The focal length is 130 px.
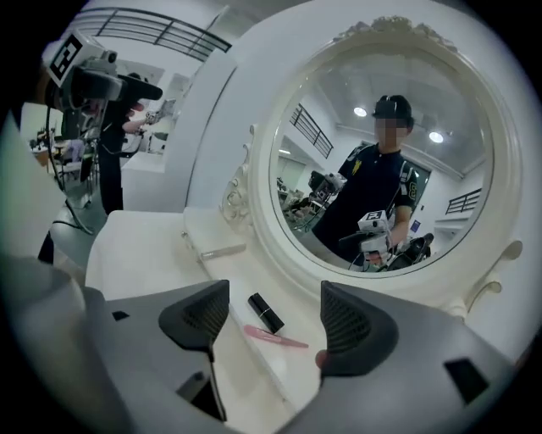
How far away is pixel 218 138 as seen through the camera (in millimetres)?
705

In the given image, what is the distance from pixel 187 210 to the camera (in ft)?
1.23

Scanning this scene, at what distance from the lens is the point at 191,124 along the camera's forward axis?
832 mm

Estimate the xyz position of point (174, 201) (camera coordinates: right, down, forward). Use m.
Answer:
(-1.005, -0.180, 1.100)

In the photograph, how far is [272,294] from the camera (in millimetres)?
241

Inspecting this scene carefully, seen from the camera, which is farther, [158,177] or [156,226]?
[158,177]

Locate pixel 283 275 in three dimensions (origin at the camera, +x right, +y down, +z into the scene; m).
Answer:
(0.020, 0.123, 0.262)

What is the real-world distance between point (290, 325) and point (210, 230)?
30.4cm

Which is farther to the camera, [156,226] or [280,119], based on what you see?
[156,226]

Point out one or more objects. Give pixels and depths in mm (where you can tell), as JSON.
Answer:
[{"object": "pale tube", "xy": [222, 251], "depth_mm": 284}, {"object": "black lipstick", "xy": [265, 312], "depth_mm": 186}, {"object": "thin pink stick", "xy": [276, 338]}]

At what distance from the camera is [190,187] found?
111.5 cm

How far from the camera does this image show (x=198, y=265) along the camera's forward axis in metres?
0.32

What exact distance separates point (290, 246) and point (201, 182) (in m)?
0.91

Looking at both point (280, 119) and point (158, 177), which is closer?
point (280, 119)

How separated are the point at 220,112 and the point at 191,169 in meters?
0.60

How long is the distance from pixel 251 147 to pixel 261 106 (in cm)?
27.8

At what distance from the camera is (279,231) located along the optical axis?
0.28 metres

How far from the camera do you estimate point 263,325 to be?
17.4 cm
